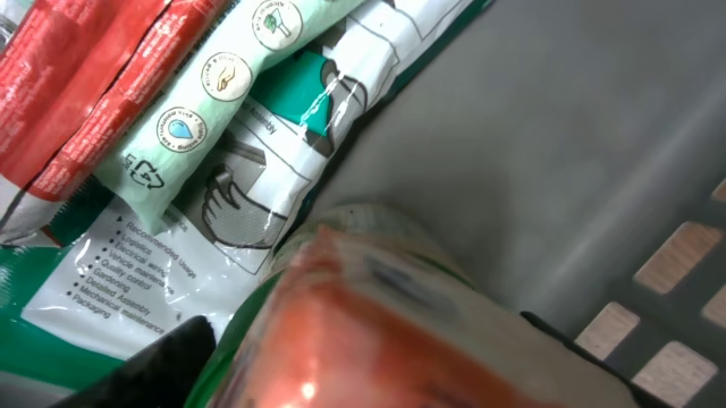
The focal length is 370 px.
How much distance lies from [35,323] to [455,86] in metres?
0.165

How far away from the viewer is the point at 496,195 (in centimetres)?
13.7

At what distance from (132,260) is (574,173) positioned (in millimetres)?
161

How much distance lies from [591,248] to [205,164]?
0.464 feet

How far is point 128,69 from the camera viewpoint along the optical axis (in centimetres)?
8.6

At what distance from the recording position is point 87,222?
11.8 cm

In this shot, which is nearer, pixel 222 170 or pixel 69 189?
pixel 69 189

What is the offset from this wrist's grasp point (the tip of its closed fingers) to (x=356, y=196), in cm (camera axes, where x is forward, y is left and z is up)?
(4.0, 0.2, 3.7)

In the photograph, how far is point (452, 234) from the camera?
13.9 cm

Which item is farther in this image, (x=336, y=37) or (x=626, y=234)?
(x=626, y=234)

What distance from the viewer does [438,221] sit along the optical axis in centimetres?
13.8

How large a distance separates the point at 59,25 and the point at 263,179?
0.060 metres

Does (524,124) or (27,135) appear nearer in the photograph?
(27,135)

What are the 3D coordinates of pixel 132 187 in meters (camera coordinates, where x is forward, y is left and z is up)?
(0.103, 0.066, 0.005)

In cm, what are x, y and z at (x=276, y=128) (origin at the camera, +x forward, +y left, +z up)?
(11.4, 2.7, 2.4)

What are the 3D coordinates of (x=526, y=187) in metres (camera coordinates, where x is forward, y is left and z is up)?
(0.137, -0.061, 0.006)

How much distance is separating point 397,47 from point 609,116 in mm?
84

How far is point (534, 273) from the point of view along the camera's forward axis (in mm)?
141

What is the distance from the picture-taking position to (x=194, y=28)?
8.7cm

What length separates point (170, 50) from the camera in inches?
3.44

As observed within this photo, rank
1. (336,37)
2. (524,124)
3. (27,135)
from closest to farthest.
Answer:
(27,135), (336,37), (524,124)

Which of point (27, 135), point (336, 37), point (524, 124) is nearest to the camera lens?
point (27, 135)

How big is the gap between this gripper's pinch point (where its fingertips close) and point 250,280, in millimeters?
49

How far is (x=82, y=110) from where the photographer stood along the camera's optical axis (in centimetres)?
8.7

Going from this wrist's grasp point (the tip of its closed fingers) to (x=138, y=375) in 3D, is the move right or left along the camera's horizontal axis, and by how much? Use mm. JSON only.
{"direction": "left", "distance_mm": 39}

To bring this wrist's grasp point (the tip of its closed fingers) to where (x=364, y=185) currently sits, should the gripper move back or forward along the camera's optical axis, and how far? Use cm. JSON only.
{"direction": "forward", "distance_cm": 4.0}

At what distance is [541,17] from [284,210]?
4.36 inches
